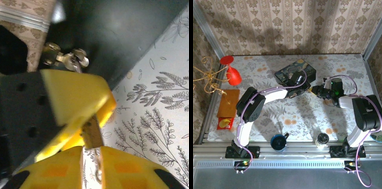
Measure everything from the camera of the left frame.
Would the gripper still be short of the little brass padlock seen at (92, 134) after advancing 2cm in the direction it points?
No
